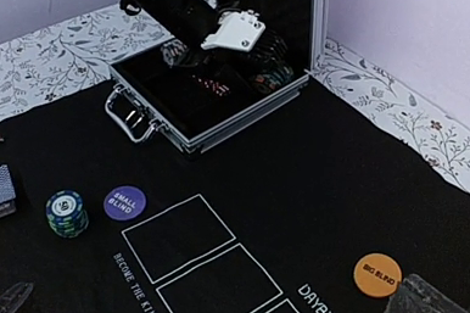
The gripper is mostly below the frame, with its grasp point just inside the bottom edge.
> Which way must you shift to be aligned with the orange big blind disc at (378, 274): left or right?
Right
> Which way must you shift to be aligned with the purple small blind disc at (127, 201): left or right?
Left
> What forward advance puts the fingertips level with the purple small blind disc at (127, 201)?
28.5 centimetres
> If I'm looking through this camera, how far away is the orange big blind disc at (378, 274)?
35.2 centimetres
